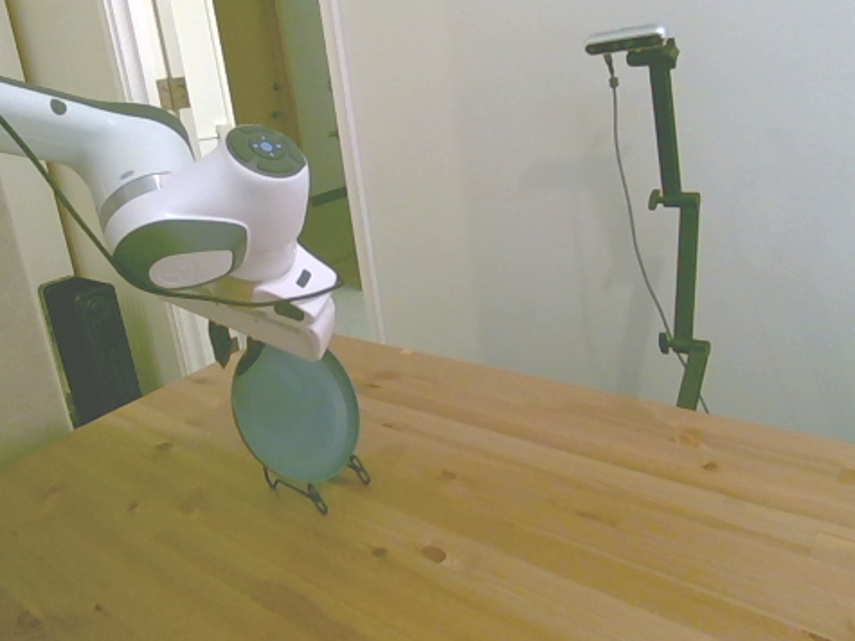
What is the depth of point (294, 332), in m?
0.741
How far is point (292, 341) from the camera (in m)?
0.752
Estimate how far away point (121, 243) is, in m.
0.567
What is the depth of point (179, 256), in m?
0.577
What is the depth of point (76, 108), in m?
0.592
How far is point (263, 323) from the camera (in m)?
0.746
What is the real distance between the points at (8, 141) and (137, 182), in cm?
10.3
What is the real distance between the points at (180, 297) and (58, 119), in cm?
24.4
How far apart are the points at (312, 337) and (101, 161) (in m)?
0.263
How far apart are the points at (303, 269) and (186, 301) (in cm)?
14.4
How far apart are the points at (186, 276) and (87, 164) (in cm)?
13.5
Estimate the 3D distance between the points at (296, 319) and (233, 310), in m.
0.086
